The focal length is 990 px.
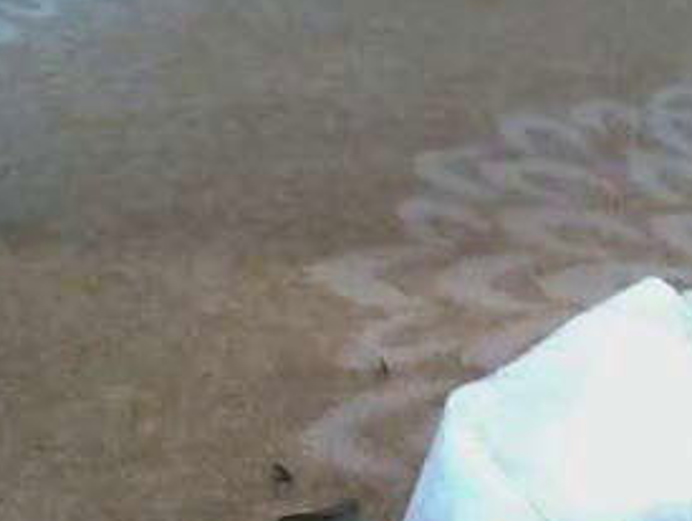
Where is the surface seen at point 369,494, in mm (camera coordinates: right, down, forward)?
(8, 69, 293)

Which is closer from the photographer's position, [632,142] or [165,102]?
[632,142]

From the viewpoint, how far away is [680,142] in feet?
1.53

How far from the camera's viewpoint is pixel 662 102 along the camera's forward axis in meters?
0.51

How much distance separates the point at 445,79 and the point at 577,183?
13.9 cm

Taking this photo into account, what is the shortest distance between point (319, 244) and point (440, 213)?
0.06 m

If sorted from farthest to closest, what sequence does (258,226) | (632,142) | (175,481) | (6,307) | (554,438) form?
(632,142), (258,226), (6,307), (175,481), (554,438)

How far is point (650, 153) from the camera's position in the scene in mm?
462

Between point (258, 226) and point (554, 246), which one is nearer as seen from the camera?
point (554, 246)

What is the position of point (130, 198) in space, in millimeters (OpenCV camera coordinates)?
(-93, -27, 457)

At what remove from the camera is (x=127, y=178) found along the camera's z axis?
475mm

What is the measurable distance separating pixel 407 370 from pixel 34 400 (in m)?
0.12

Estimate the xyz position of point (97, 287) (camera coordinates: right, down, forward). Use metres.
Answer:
(-0.094, 0.011, 0.399)

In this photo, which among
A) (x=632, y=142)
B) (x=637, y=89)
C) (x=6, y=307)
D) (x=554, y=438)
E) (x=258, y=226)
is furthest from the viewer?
(x=637, y=89)

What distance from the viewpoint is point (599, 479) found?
0.24 m

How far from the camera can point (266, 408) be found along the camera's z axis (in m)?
0.33

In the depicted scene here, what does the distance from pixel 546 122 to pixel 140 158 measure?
0.654ft

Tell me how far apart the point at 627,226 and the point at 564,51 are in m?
0.20

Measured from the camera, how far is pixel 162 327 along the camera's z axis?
0.37 meters

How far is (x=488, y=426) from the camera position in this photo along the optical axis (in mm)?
252

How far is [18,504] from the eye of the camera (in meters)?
0.30

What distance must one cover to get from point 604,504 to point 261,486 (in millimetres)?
110

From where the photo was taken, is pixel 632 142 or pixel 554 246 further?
pixel 632 142
